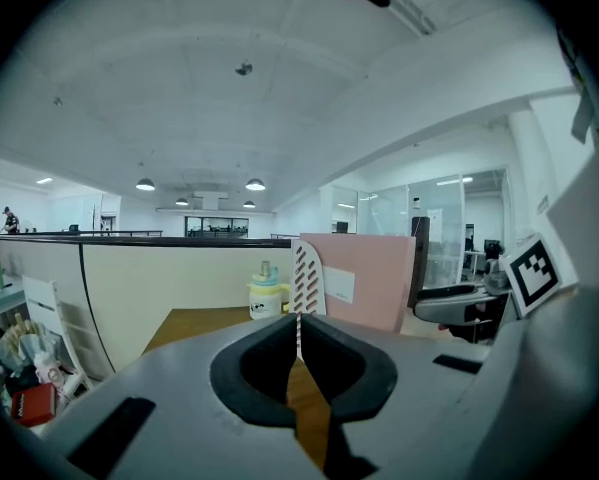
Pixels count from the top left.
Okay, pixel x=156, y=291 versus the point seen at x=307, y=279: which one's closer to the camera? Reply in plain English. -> Closer: the point seen at x=307, y=279
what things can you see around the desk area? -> a bottle, a pink panel, a low partition, a chair and a black-and-white marker
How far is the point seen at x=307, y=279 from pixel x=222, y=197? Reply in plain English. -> It's about 20.3 feet.
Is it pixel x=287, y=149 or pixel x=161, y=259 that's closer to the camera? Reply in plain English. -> Closer: pixel x=161, y=259
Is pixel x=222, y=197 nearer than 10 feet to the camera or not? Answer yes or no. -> no
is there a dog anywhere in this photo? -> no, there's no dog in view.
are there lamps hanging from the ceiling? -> yes, several of them
